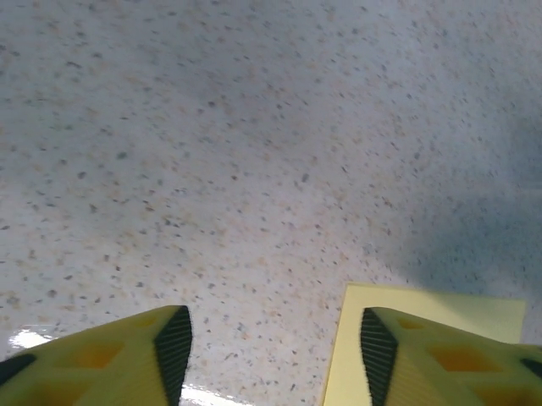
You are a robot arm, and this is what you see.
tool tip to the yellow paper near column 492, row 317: 0.253 m
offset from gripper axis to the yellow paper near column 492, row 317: right 0.175 m / down 0.130 m
